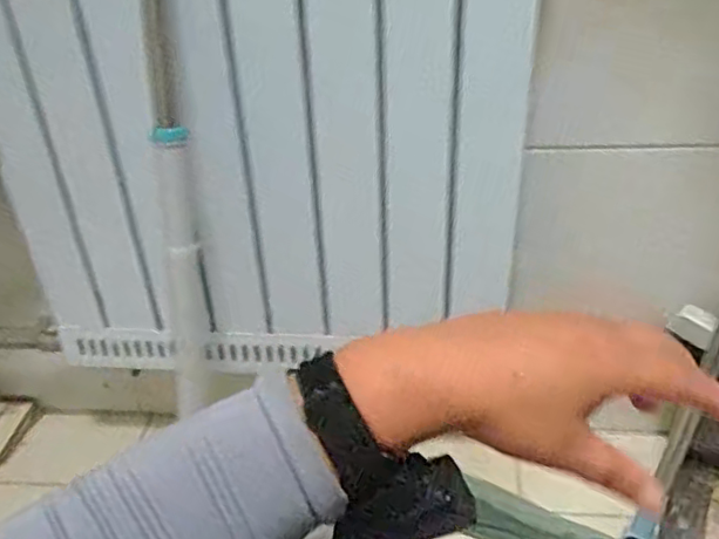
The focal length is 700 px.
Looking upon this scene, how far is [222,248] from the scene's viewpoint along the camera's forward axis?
85.6cm

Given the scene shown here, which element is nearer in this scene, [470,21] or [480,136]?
[470,21]

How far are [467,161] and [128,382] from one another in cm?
73.4

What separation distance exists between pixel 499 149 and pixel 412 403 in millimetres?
483

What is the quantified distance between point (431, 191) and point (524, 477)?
498mm

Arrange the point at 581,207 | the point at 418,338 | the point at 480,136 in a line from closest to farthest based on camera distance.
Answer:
the point at 418,338, the point at 480,136, the point at 581,207

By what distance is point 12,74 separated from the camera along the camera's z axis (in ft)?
2.420

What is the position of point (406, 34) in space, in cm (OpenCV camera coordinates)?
(4.6, -23.3, 68.9)

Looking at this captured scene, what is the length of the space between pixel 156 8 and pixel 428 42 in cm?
26.5

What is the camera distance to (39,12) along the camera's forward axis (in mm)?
709

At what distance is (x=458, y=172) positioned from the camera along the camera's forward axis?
77.2 cm

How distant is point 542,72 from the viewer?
77.8 cm

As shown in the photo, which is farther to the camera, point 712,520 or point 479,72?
point 712,520

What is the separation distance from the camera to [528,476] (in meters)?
1.047

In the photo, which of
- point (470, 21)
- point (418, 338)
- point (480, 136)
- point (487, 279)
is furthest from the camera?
point (487, 279)

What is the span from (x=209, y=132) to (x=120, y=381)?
23.48 inches

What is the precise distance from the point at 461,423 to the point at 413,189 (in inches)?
19.23

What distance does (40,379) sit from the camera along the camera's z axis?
113.6 centimetres

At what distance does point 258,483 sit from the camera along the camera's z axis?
1.023 feet

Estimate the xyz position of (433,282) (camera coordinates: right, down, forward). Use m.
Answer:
(0.090, 0.016, 0.854)

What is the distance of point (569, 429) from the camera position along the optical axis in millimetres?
337

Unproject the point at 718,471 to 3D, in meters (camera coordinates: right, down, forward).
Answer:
(0.519, 0.292, 1.032)
